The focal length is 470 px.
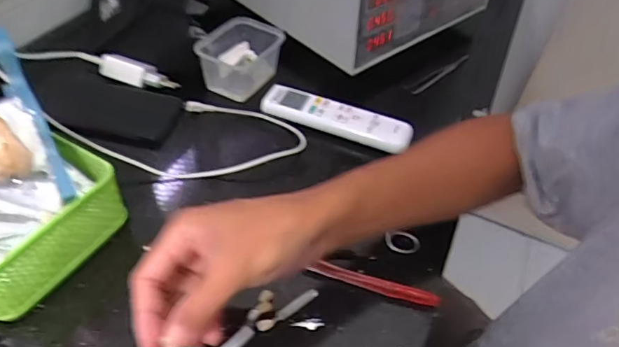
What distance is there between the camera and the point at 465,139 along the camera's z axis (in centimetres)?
38.5

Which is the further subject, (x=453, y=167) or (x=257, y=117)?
(x=257, y=117)

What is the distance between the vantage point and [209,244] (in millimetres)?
293

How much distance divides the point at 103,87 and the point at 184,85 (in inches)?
3.68

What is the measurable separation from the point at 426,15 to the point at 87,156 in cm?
48.3

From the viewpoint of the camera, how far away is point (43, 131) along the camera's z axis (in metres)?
0.358

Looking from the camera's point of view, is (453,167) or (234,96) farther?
(234,96)

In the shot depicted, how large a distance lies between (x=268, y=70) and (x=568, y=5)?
673 mm

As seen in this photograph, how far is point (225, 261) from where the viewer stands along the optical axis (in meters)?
0.285

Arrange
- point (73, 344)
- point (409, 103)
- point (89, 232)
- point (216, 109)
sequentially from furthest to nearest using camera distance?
point (409, 103), point (216, 109), point (89, 232), point (73, 344)

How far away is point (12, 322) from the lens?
13.99 inches

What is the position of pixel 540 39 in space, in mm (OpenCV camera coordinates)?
(471, -274, 951)

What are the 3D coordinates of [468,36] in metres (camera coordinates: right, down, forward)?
(0.258, -0.223, 0.758)

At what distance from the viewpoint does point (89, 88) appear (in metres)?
0.546

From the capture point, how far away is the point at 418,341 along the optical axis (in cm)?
36.8

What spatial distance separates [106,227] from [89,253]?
25 millimetres

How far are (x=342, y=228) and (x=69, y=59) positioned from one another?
1.493ft

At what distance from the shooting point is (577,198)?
350 mm

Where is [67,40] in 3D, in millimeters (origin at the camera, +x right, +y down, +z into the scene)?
(-319, -175, 616)

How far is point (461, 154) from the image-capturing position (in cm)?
37.7

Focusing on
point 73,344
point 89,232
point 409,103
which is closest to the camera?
point 73,344

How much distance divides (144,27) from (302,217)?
43.1 cm

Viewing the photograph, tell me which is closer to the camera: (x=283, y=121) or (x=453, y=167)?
(x=453, y=167)
